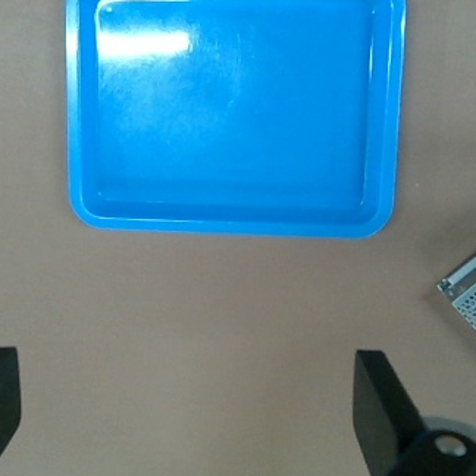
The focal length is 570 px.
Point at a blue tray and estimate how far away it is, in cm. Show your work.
Position in the image: (235, 93)
Edge pixels: (68, 99), (398, 105)
Apparent size = √((398 - 68)² + (105 - 99)²) = 330 px
True size ≈ 33.2 cm
Depth = focal length · true size / apparent size = 570 · 33.2 / 330 = 57.3 cm
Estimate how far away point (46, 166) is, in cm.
61.8
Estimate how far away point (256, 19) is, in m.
0.582
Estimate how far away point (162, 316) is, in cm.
63.7
